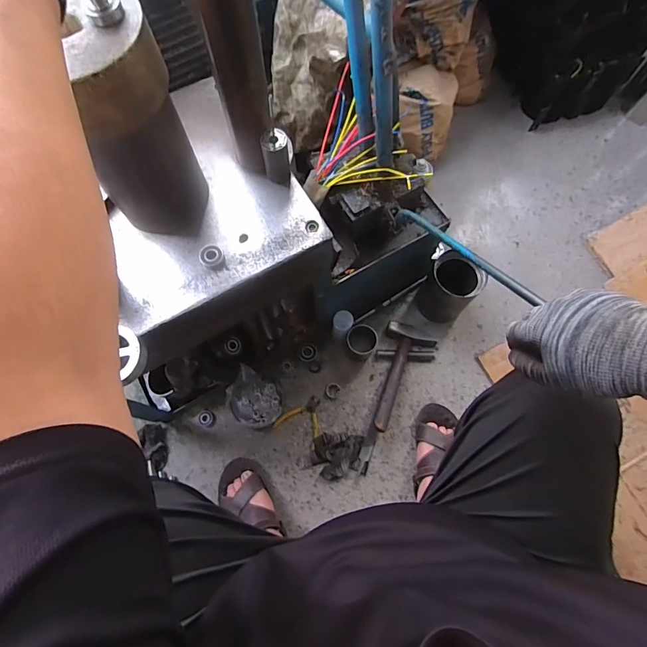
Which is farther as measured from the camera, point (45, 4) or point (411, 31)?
point (411, 31)

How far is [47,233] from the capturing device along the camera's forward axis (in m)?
0.21

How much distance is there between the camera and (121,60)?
0.36m

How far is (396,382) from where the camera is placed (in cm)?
90.3

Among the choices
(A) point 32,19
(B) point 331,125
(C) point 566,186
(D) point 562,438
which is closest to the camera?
(A) point 32,19

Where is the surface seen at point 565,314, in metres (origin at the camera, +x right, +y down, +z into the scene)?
(0.210, -0.008, 0.344)

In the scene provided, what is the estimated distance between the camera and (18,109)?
224 millimetres

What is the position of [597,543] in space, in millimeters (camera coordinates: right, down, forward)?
(316, 253, 456)

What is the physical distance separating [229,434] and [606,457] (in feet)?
2.34

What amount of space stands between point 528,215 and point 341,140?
0.70 m

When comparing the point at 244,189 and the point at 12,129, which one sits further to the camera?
the point at 244,189

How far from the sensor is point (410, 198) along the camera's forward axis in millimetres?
741

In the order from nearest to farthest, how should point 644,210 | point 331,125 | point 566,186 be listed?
1. point 331,125
2. point 644,210
3. point 566,186

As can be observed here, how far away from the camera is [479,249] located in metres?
1.09

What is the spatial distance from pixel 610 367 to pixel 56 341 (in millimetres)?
377

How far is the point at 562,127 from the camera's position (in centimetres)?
122.0

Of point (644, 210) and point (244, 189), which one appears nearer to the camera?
point (244, 189)

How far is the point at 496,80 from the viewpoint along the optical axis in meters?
1.23

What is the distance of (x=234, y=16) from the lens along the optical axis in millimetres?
418

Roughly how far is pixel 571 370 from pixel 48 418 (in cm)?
36.6

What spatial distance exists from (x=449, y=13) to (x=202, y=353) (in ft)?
3.23

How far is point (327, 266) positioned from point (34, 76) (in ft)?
1.59

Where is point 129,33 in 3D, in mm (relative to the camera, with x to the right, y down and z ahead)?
(-183, -274, 374)
